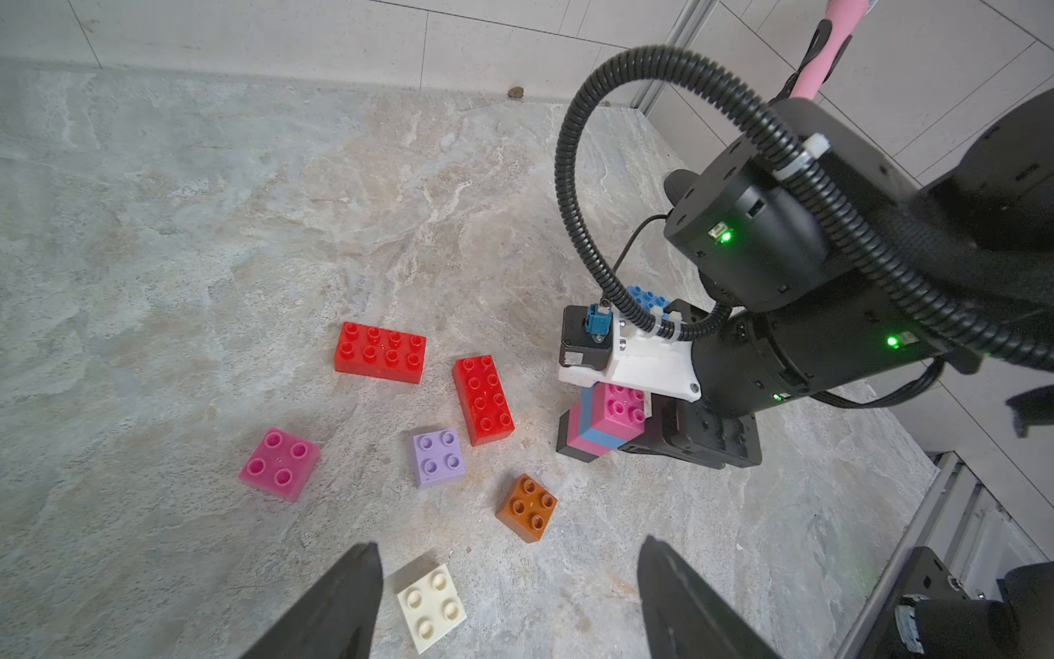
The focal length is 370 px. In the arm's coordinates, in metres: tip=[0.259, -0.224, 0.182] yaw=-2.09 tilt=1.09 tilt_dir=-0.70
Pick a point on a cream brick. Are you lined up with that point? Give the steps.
Cream brick: pixel (432, 605)
Going straight down, the gripper lands at: (425, 584)
Gap right in the picture ≈ 0.005 m
Gap up in the picture ≈ -0.010 m
Picture right, in the arm's axes = (cos(yaw), sin(yaw)) = (cos(-2.09), sin(-2.09)) = (-0.496, -0.868)
Picture up, in the arm's axes = (-sin(yaw), cos(yaw)) = (0.868, -0.496)
Move = gap right × picture right + gap up × picture up = 0.005 × (-0.496, -0.868) + (-0.010) × (0.868, -0.496) = (-0.011, 0.001) m
Target = tip + move = (0.259, -0.224) + (-0.011, 0.001) = (0.248, -0.223) m
Length of the move = √((-0.011)² + 0.001²) = 0.011 m
Lined up (within 0.02 m)? 0.011 < 0.02, so yes
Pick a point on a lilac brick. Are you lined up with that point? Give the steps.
Lilac brick: pixel (437, 457)
Going straight down, the gripper lands at: (425, 584)
Gap right in the picture ≈ -0.002 m
Gap up in the picture ≈ 0.069 m
Picture right, in the arm's axes = (cos(yaw), sin(yaw)) = (cos(-2.09), sin(-2.09)) = (-0.496, -0.868)
Picture up, in the arm's axes = (-sin(yaw), cos(yaw)) = (0.868, -0.496)
Move = gap right × picture right + gap up × picture up = -0.002 × (-0.496, -0.868) + 0.069 × (0.868, -0.496) = (0.061, -0.032) m
Target = tip + move = (0.259, -0.224) + (0.061, -0.032) = (0.320, -0.256) m
Length of the move = √(0.061² + (-0.032)²) = 0.069 m
Lined up (within 0.02 m)? 0.069 ≥ 0.02, so no
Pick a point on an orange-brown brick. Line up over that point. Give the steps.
Orange-brown brick: pixel (525, 506)
Going straight down, the gripper lands at: (425, 584)
Gap right in the picture ≈ 0.063 m
Gap up in the picture ≈ 0.044 m
Picture right, in the arm's axes = (cos(yaw), sin(yaw)) = (cos(-2.09), sin(-2.09)) = (-0.496, -0.868)
Picture up, in the arm's axes = (-sin(yaw), cos(yaw)) = (0.868, -0.496)
Move = gap right × picture right + gap up × picture up = 0.063 × (-0.496, -0.868) + 0.044 × (0.868, -0.496) = (0.007, -0.077) m
Target = tip + move = (0.259, -0.224) + (0.007, -0.077) = (0.266, -0.301) m
Length of the move = √(0.007² + (-0.077)²) = 0.077 m
Lined up before the move (within 0.02 m)? 0.077 ≥ 0.02, so no
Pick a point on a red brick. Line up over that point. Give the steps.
Red brick: pixel (484, 399)
Going straight down, the gripper lands at: (425, 584)
Gap right in the picture ≈ 0.030 m
Gap up in the picture ≈ 0.114 m
Picture right, in the arm's axes = (cos(yaw), sin(yaw)) = (cos(-2.09), sin(-2.09)) = (-0.496, -0.868)
Picture up, in the arm's axes = (-sin(yaw), cos(yaw)) = (0.868, -0.496)
Move = gap right × picture right + gap up × picture up = 0.030 × (-0.496, -0.868) + 0.114 × (0.868, -0.496) = (0.084, -0.083) m
Target = tip + move = (0.259, -0.224) + (0.084, -0.083) = (0.343, -0.307) m
Length of the move = √(0.084² + (-0.083)²) = 0.118 m
Lined up before the move (within 0.02 m)? 0.118 ≥ 0.02, so no
